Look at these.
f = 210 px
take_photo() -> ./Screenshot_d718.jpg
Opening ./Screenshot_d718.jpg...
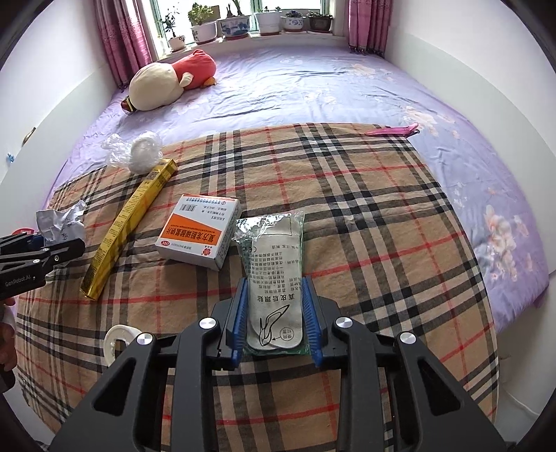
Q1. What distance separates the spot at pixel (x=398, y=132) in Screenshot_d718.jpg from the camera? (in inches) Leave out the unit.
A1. 8.7

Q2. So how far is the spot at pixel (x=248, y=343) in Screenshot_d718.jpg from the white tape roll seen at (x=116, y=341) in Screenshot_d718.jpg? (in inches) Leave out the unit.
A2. 4.0

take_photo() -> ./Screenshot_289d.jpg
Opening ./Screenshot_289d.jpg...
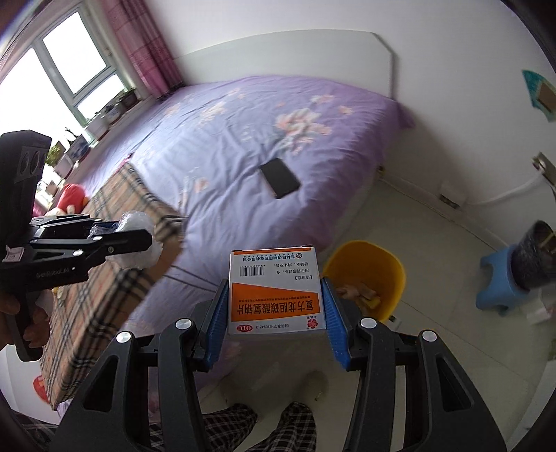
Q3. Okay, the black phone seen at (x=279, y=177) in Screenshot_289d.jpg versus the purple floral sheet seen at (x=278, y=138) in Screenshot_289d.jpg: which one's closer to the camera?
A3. black phone

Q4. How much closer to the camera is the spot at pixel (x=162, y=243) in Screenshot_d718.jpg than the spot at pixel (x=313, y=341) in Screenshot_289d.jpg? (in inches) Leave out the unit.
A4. 24.9

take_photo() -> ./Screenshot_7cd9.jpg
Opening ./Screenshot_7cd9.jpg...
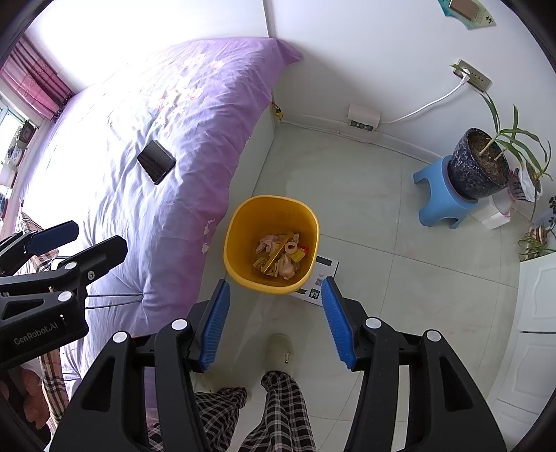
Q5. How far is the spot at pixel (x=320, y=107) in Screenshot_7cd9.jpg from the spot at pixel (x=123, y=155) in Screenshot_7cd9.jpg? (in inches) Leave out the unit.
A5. 32.5

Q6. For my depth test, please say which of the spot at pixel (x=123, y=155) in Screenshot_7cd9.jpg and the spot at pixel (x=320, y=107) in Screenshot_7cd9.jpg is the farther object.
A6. spot at pixel (x=320, y=107) in Screenshot_7cd9.jpg

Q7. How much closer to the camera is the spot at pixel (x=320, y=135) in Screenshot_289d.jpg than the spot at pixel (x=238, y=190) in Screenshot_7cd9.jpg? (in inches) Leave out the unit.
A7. 5.7

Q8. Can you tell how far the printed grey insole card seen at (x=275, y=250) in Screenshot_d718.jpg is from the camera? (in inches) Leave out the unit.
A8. 4.9

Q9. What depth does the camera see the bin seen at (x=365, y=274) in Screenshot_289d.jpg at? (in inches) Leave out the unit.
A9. 26.1

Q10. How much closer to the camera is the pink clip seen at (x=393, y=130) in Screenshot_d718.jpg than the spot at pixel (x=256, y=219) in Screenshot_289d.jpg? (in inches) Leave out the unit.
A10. 11.8

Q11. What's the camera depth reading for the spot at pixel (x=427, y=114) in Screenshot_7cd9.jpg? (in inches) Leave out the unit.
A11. 25.0

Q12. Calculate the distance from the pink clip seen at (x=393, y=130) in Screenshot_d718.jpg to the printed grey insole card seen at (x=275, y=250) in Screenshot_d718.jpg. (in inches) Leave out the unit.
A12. 8.8

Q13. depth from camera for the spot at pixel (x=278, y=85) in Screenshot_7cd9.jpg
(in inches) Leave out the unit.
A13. 30.9

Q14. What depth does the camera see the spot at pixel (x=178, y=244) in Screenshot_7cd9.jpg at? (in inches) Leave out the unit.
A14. 16.8

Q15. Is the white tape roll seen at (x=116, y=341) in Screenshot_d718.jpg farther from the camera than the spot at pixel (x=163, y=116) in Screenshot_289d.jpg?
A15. no

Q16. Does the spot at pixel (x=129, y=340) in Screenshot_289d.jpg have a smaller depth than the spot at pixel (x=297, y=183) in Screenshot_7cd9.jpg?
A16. yes

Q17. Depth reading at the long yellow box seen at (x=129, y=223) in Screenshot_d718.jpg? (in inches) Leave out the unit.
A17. 6.2

